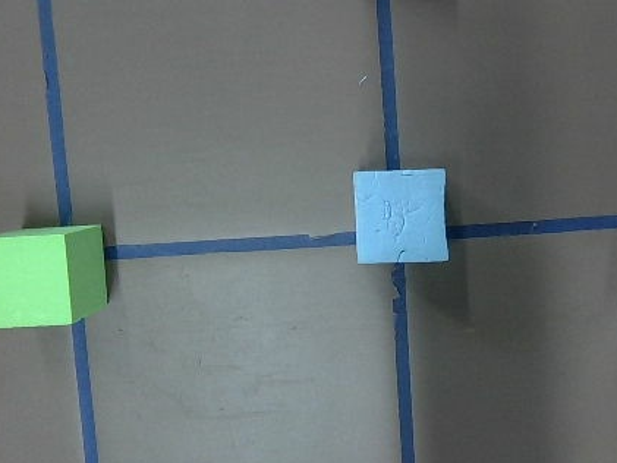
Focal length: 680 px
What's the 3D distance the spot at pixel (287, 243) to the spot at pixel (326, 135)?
about 8.3 cm

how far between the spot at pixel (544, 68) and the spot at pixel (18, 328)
about 42.9 cm

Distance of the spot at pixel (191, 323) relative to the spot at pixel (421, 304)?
about 17.0 cm

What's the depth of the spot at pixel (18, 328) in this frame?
about 52.2 cm

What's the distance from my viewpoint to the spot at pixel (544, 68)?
about 47.1 cm

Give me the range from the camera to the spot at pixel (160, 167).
about 50.2 cm

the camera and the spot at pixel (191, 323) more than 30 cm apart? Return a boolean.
true

